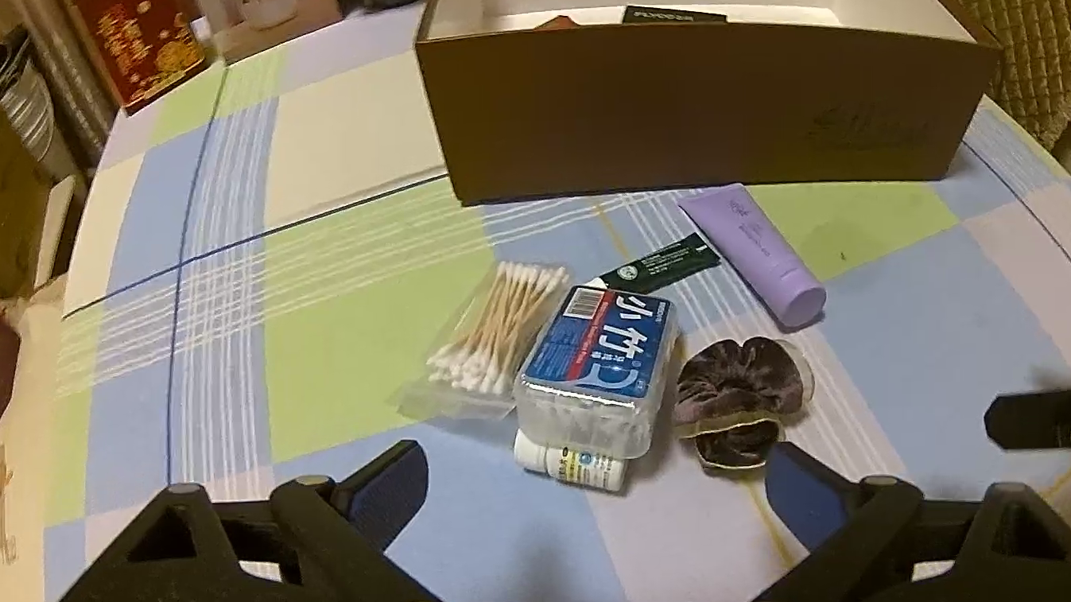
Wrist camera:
larger camera distance the blue label or the lilac tube seen at column 759, row 252: the lilac tube
the lilac tube seen at column 759, row 252 physical width: 1.3 inches
further back: the dark green tube seen at column 660, row 265 or the small white bottle: the dark green tube
the open brown box seen at column 688, row 116 distance from lens: 12.5 inches
camera depth of the red box seen at column 135, row 25: 15.3 inches
the dark velvet scrunchie distance from viewpoint: 9.3 inches
